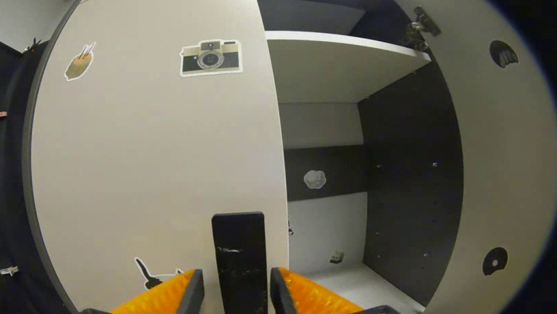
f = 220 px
Camera-to-spot at (x=166, y=55) range, in centimeters? Round it.
~15 cm
Camera-to-spot at (x=165, y=224) range, in centimeters? Round it.
~14 cm
Camera-to-spot at (x=167, y=89) range, in centimeters? Round it.
~15 cm
Camera-to-spot at (x=126, y=232) range, in centimeters? Round it.
~13 cm
Camera-to-spot at (x=265, y=124) range, in centimeters? Round it.
~16 cm
Camera-to-spot at (x=158, y=74) range, in centimeters? Round it.
~15 cm
Give me the range from the camera to the spot at (x=389, y=183). (Unit: centimeters) Round it.
~39 cm
